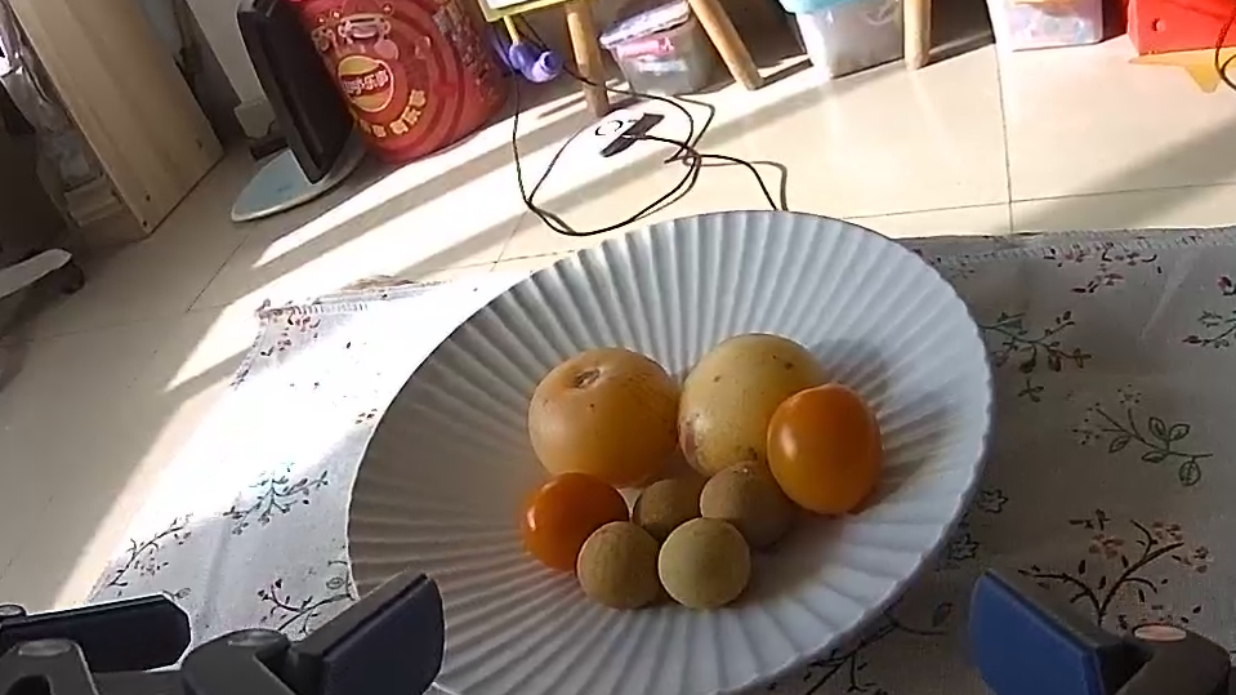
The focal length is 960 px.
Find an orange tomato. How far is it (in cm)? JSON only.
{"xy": [567, 507], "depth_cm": 27.9}
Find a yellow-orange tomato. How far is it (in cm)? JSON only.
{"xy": [825, 431], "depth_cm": 25.9}
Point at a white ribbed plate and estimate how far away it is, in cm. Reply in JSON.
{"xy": [445, 477], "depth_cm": 31.9}
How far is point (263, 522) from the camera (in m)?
0.368
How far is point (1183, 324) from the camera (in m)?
0.305
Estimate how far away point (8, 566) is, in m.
0.988
